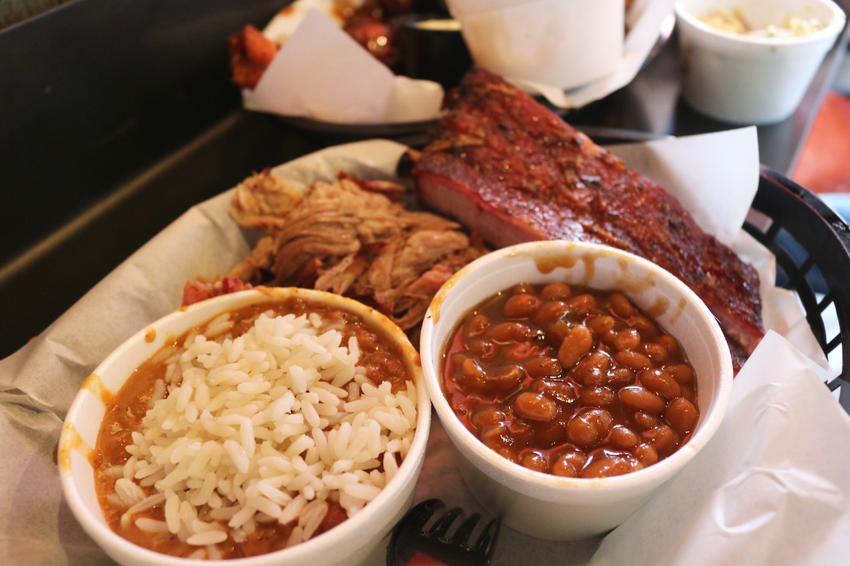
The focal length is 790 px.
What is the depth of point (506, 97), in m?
0.36
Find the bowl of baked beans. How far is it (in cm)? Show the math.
Location: (573, 383)
Endpoints: (422, 332), (716, 429)
Size in pixels = sqrt((716 - 422)^2 + (429 - 332)^2) = 310 px
Actual size ≈ 9.9 cm
Distance from the camera = focal length * actual size / size in pixels = 790 * 9.9 / 310 = 25.2 cm
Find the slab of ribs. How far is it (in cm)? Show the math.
Location: (571, 199)
Endpoints: (441, 125), (760, 301)
Size in pixels = sqrt((760 - 441)^2 + (301 - 125)^2) = 364 px
Actual size ≈ 15.1 cm
Distance from the camera = focal length * actual size / size in pixels = 790 * 15.1 / 364 = 32.8 cm
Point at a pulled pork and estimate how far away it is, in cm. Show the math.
Location: (349, 242)
Endpoints: (232, 214), (485, 253)
Size in pixels = sqrt((485 - 232)^2 + (253 - 214)^2) = 256 px
Actual size ≈ 10.5 cm
Distance from the camera = focal length * actual size / size in pixels = 790 * 10.5 / 256 = 32.4 cm
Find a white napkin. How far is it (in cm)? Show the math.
Location: (337, 81)
Endpoints: (267, 67), (441, 103)
Size in pixels = sqrt((441 - 267)^2 + (103 - 67)^2) = 178 px
Actual size ≈ 8.8 cm
Distance from the camera = focal length * actual size / size in pixels = 790 * 8.8 / 178 = 39.1 cm
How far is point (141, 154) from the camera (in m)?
0.36
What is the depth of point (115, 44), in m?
0.34
